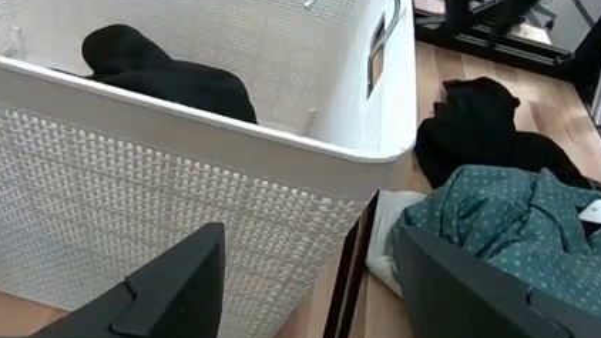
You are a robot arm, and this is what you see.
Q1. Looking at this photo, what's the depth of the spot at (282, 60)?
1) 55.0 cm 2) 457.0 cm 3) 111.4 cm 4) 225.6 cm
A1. 1) 55.0 cm

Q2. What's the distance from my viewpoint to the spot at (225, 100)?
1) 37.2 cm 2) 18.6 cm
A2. 1) 37.2 cm

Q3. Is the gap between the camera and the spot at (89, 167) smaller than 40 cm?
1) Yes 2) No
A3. 1) Yes

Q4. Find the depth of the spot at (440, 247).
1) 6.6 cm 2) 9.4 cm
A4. 2) 9.4 cm

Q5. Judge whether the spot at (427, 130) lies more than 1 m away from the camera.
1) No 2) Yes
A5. 1) No

